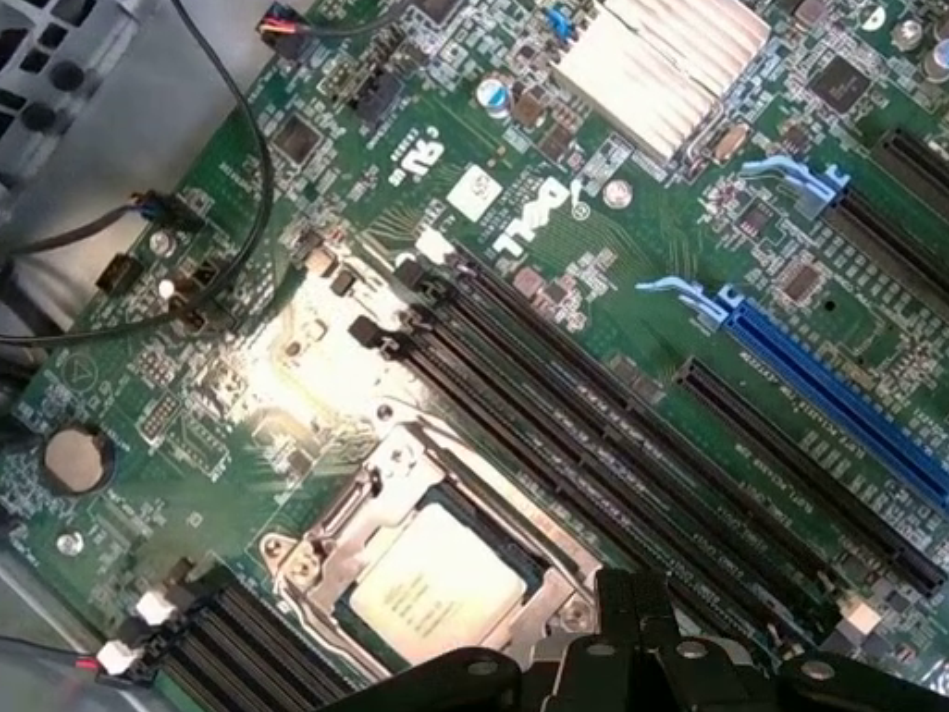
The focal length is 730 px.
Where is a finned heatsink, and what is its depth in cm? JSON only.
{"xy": [668, 41], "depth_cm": 19.0}
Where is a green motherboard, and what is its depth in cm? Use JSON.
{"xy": [239, 428], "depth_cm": 22.1}
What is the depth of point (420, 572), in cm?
20.7
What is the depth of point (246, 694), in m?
0.22
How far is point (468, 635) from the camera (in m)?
0.21
